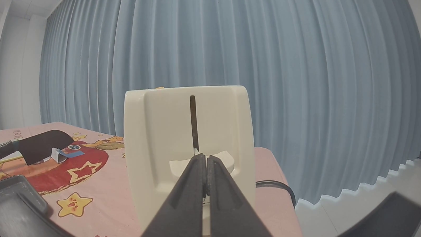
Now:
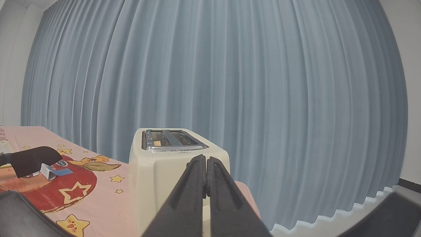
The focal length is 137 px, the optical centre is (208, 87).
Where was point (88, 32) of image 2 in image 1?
[93, 26]
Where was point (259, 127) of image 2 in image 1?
[278, 96]
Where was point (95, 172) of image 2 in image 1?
[107, 151]
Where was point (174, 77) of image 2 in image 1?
[184, 53]
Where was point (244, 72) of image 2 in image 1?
[255, 40]
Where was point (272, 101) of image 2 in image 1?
[288, 68]
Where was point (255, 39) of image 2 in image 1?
[263, 4]
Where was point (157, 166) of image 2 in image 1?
[152, 99]
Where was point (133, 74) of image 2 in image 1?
[142, 58]
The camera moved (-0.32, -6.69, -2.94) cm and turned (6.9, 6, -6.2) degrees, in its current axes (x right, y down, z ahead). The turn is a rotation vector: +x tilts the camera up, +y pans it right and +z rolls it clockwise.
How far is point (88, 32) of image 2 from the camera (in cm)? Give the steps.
In image 1: (93, 26)
Lens distortion: too large to triangulate
Estimated depth ≈ 108.2 cm
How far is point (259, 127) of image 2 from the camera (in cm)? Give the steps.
In image 1: (278, 96)
Lens distortion: too large to triangulate
Estimated depth ≈ 82.4 cm
